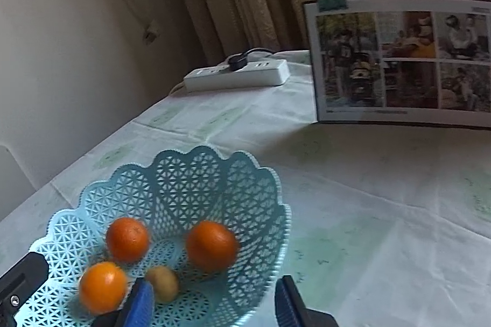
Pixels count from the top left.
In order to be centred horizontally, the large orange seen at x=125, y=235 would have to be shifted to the right.
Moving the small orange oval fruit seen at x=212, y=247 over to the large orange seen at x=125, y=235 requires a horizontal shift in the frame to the left.
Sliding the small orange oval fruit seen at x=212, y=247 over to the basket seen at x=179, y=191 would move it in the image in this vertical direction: up.
